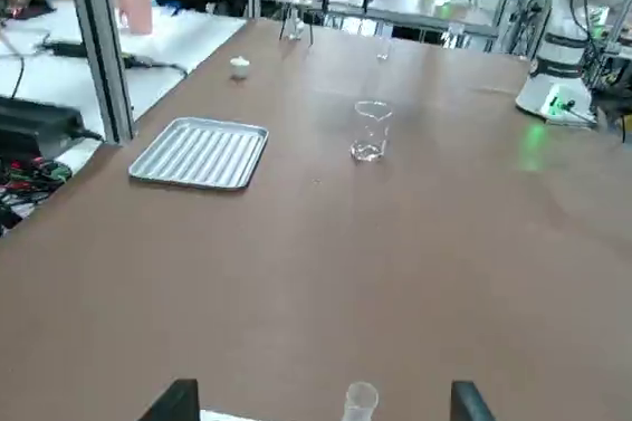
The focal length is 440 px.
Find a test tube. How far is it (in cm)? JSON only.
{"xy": [362, 395], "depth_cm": 25.4}
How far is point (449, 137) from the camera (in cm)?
102.0
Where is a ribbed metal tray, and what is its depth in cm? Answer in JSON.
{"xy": [206, 153], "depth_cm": 80.7}
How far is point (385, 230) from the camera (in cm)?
69.3
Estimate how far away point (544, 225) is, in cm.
76.6
